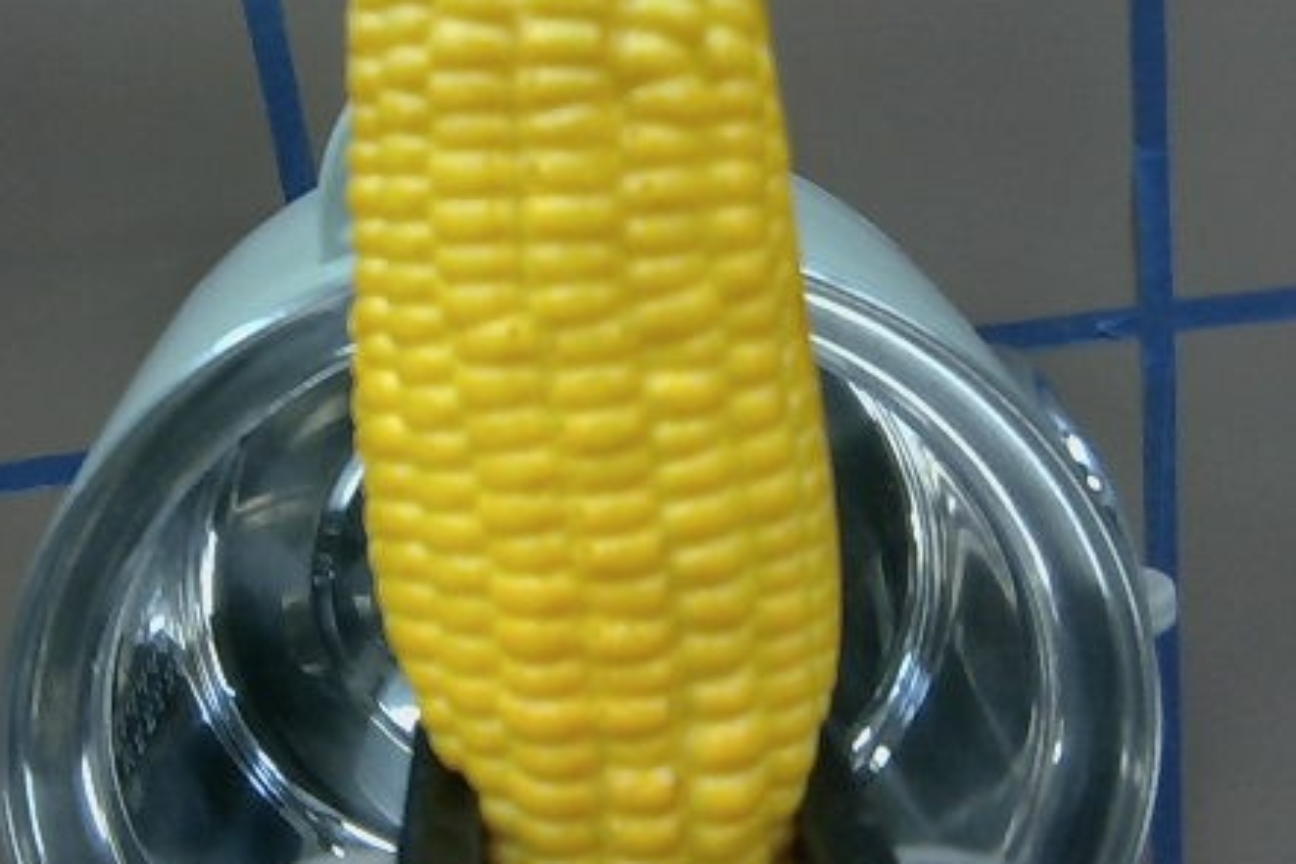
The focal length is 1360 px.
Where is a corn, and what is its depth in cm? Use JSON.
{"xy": [595, 436], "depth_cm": 12.1}
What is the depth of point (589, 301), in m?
0.119
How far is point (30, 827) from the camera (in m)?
0.282
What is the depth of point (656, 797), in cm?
12.6
